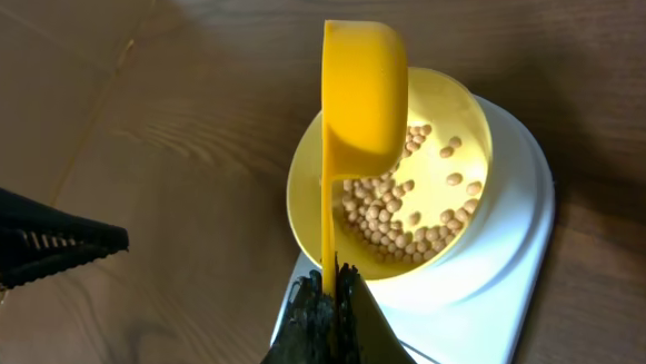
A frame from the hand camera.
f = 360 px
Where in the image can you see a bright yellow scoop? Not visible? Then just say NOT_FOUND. 361,91
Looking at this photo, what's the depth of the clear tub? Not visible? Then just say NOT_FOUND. NOT_FOUND
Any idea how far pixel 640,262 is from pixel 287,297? The distance is about 215 mm.
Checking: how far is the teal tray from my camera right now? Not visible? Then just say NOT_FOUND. NOT_FOUND
